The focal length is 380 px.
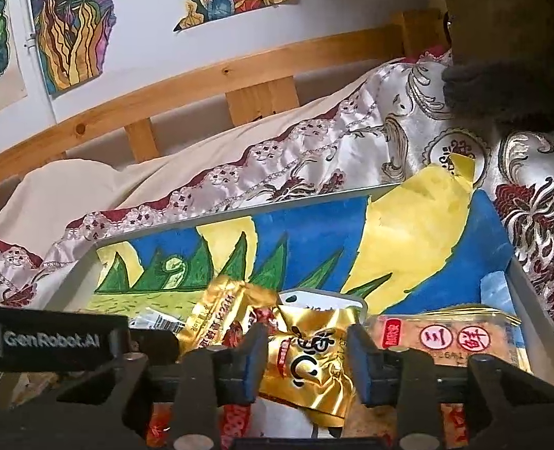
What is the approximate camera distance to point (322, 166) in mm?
462

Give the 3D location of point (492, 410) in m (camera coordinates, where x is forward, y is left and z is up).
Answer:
(0.059, -0.041, -0.035)

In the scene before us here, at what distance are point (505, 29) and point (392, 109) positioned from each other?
0.183 metres

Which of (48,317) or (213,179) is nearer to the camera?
(48,317)

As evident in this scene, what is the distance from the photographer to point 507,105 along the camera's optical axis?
26.8 centimetres

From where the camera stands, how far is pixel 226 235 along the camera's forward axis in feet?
1.129

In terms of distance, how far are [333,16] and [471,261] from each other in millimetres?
591

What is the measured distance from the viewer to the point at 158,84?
0.629 metres

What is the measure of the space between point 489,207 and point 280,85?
0.490 meters

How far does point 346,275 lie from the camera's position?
27.9 centimetres

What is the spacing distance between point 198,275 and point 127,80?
52.3cm

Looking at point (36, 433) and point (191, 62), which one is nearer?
point (36, 433)

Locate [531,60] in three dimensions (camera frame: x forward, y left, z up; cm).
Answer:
(24.3, -20.3, 13.8)

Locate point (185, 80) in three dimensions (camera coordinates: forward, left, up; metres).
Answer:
(0.629, 0.162, 0.252)

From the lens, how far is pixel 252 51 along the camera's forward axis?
0.667 meters

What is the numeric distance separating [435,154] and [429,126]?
4.2 centimetres

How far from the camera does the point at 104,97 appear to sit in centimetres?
68.1

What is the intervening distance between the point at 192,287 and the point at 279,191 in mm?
185

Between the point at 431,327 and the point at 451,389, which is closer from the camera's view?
the point at 451,389

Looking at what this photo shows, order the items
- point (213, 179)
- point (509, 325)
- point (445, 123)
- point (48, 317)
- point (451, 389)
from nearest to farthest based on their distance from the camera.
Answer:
point (451, 389)
point (48, 317)
point (509, 325)
point (445, 123)
point (213, 179)

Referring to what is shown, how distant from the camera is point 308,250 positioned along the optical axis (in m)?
0.312

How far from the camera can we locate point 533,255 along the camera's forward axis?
0.694 feet

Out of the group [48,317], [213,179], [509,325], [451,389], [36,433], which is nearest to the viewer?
[36,433]
